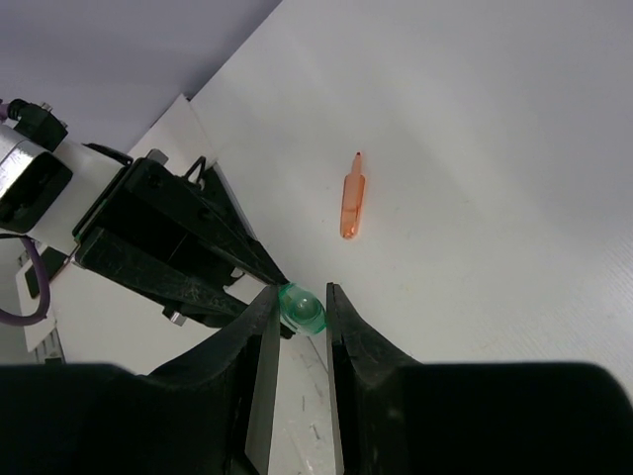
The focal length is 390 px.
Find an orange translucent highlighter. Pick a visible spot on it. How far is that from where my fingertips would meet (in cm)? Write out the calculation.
Where the fingertips would meet: pixel (304, 291), depth ≈ 14.9 cm
Orange translucent highlighter: pixel (354, 180), depth ≈ 51.1 cm
Ahead = object depth - fingertip depth = 51.1 - 14.9 = 36.2 cm
Right of the fingertips ≈ 5.2 cm
Down from the fingertips ≈ -9.7 cm
Distance = √(ahead² + right² + down²) = √(36.2² + 5.2² + (-9.7)²) = 37.8 cm
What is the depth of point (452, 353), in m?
0.423
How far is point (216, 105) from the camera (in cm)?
68.2
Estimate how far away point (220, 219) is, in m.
0.232
